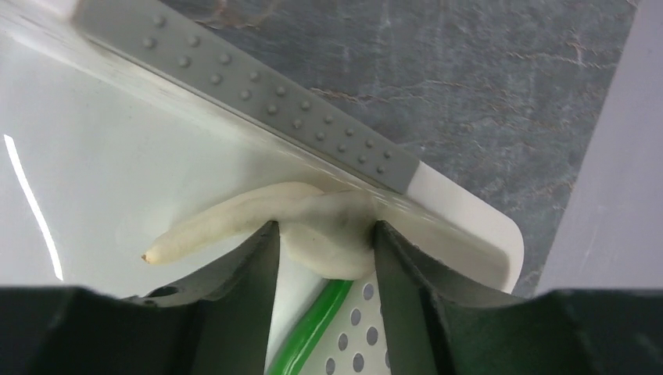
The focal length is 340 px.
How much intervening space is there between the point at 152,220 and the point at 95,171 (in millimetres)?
28

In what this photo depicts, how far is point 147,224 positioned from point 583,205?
0.315 metres

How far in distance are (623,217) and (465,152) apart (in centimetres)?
19.7

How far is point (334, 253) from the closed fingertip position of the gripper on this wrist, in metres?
0.014

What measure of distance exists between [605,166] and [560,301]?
0.314 metres

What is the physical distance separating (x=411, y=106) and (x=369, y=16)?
0.166 feet

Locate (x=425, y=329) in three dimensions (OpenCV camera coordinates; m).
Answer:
(0.019, 0.028, 0.068)

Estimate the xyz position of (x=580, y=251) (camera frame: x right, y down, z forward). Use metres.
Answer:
(0.214, 0.053, 0.286)

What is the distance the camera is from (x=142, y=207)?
138 millimetres

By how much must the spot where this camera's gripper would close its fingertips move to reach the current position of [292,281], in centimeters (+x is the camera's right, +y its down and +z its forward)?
(-1.8, 3.1, 2.2)

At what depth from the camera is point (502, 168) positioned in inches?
8.81

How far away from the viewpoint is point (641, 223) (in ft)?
0.974

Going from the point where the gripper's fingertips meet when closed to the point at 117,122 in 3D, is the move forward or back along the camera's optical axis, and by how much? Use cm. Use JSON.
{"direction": "back", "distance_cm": 2.3}

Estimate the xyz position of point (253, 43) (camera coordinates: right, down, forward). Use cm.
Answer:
(-3.2, -6.2, 14.3)

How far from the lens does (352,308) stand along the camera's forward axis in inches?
6.77

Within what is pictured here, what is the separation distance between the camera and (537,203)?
0.816ft

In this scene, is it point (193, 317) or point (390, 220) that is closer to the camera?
point (193, 317)

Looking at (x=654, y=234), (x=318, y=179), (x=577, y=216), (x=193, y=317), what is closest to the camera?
(x=193, y=317)

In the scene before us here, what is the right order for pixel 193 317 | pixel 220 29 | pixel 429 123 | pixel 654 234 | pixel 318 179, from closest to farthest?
1. pixel 193 317
2. pixel 220 29
3. pixel 318 179
4. pixel 429 123
5. pixel 654 234

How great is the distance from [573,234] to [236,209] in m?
0.280

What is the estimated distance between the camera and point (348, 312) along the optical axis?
0.173m

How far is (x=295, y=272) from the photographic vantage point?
0.560 ft

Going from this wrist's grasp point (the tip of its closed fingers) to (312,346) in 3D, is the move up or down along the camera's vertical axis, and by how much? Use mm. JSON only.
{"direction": "down", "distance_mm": 66}

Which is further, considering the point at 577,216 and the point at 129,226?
the point at 577,216

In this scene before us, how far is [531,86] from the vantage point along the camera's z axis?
216 millimetres

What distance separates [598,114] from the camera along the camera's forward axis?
25.2cm

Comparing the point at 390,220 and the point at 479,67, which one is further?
the point at 479,67
